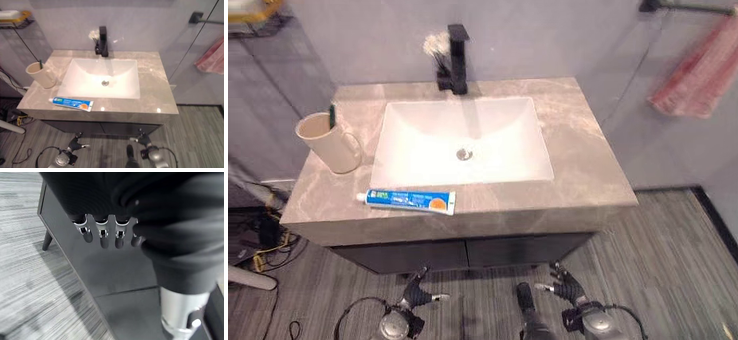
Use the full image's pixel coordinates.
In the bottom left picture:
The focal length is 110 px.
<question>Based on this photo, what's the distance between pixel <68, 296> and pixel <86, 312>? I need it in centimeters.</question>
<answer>approximately 14.6cm</answer>
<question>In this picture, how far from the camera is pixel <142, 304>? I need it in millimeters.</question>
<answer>approximately 266mm</answer>
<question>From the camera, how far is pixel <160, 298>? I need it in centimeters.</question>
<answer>approximately 9.8cm</answer>
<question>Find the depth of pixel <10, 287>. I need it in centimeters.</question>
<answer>approximately 45.9cm</answer>
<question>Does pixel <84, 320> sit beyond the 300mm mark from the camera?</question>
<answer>yep</answer>
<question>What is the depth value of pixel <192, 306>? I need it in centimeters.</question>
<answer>approximately 7.8cm</answer>
